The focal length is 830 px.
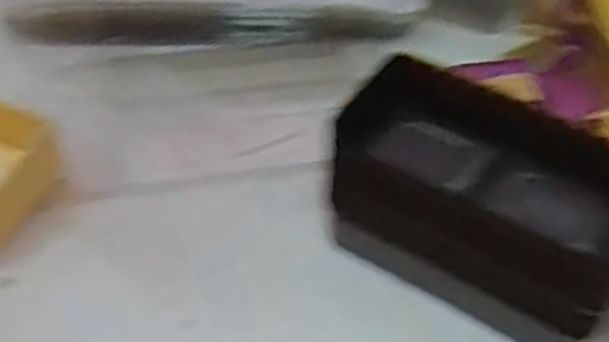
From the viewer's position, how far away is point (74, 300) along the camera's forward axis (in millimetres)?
327

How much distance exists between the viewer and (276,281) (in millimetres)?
331

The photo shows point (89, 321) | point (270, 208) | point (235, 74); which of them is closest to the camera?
point (89, 321)

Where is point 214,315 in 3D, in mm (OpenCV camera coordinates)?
(-34, 55, 323)

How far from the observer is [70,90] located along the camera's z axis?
1.333ft

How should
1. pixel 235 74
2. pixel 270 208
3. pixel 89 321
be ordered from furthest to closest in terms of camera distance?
pixel 235 74 > pixel 270 208 > pixel 89 321

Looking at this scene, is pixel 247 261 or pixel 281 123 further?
pixel 281 123

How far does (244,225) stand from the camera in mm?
350

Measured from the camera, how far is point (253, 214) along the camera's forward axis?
1.159 feet

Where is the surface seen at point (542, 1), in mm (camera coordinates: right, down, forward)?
(130, -93, 441)

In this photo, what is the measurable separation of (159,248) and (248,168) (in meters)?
0.052

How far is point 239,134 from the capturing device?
0.377 m

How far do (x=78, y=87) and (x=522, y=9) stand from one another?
237 mm

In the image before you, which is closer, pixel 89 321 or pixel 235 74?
pixel 89 321

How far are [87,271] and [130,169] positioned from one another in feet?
0.175

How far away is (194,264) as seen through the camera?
337 mm

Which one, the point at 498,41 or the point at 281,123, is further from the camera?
the point at 498,41

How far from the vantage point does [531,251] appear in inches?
10.90

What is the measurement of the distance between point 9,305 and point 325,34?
7.76 inches

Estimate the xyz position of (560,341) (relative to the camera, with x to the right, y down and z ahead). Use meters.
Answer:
(0.096, 0.064, 0.307)

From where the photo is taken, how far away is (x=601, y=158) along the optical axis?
0.974ft

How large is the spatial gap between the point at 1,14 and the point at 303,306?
22.0 centimetres

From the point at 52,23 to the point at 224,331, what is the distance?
7.41 inches
